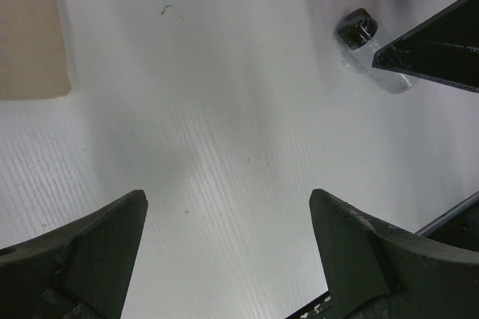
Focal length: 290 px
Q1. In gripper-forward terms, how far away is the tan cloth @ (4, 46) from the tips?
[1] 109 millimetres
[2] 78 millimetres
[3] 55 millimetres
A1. [2] 78 millimetres

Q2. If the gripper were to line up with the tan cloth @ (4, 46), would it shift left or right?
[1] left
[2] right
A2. [1] left

